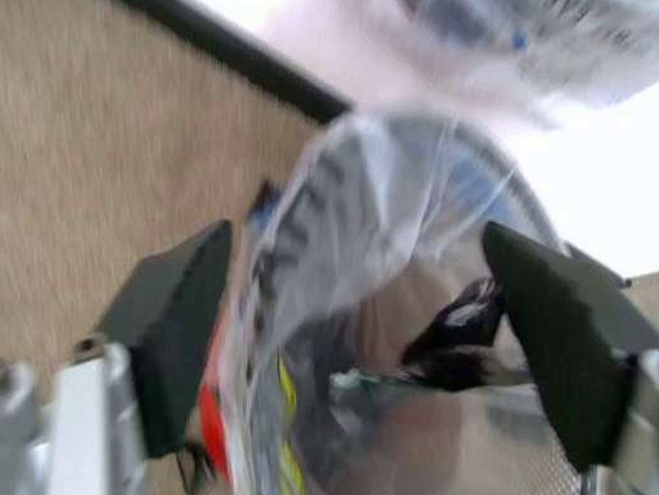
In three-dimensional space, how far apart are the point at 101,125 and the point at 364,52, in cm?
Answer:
27.6 centimetres
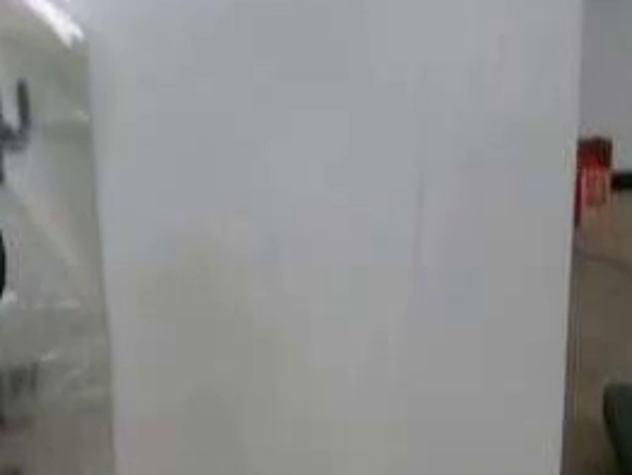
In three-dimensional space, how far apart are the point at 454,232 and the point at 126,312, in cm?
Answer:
25.0 centimetres
